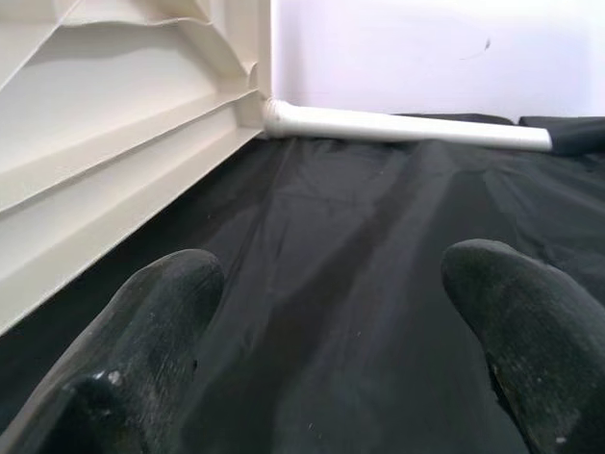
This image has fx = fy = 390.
Operator: From this vantage point, how far off is the surface at <329, 433>? Give it in centimeters. Answer in JSON.
Robot: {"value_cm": 18.6}
Operator: Find the depth of the surface at <327, 356>. Give it in centimeters. Answer in JSON.
Robot: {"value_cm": 23.0}
Operator: Give the 3D distance separating the surface at <553, 311> and the surface at <328, 307>. Give it in centimeters. Answer in JSON.
Robot: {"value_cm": 20.9}
